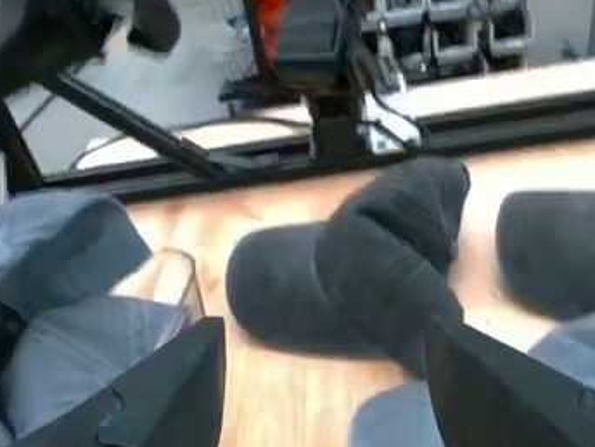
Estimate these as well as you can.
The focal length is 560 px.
Operator: Distance from the end of the fingers to the hat located at [336, 279], please. Answer in inches. A rough figure will do.
Robot: 11
